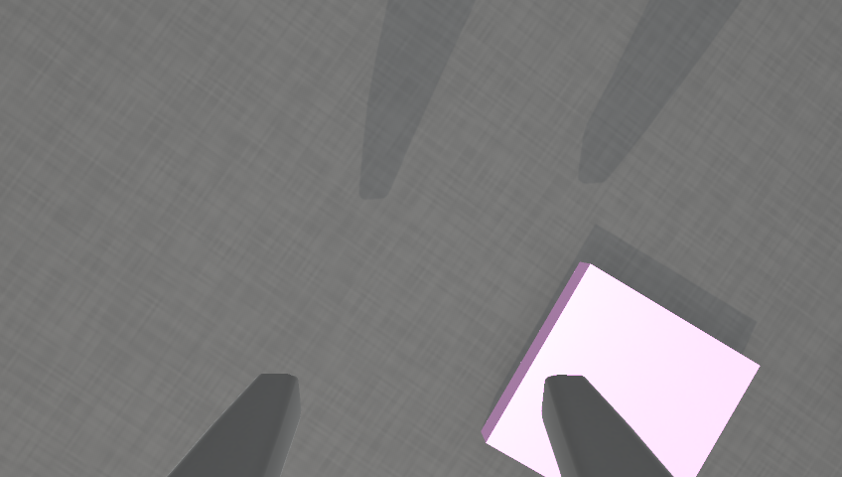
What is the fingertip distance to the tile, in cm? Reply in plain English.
Distance is 6.2 cm.
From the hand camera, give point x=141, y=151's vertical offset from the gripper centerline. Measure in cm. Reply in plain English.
Looks like 3.7 cm up.
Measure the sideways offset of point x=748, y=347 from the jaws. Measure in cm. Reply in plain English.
Something like 8.9 cm right.
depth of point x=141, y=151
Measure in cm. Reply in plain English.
It's 13.3 cm away.
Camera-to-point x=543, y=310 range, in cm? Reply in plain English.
That's 14.0 cm.
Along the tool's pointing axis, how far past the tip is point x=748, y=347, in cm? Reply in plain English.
3.9 cm ahead.
